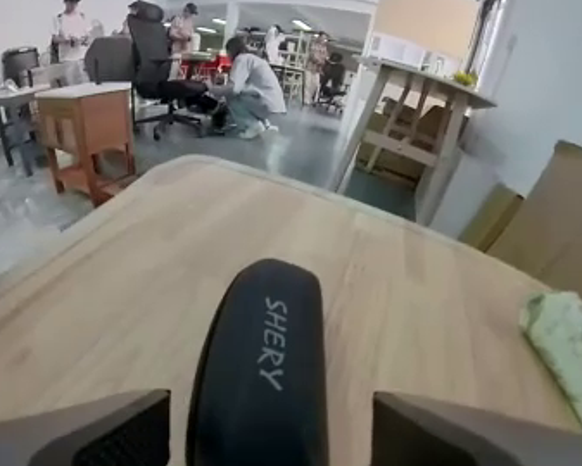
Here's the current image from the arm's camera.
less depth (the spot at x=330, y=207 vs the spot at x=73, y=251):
the spot at x=73, y=251
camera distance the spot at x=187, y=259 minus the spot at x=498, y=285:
-79 mm
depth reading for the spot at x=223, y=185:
382 mm
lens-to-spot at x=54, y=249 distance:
206 mm
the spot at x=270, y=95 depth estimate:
2038 mm
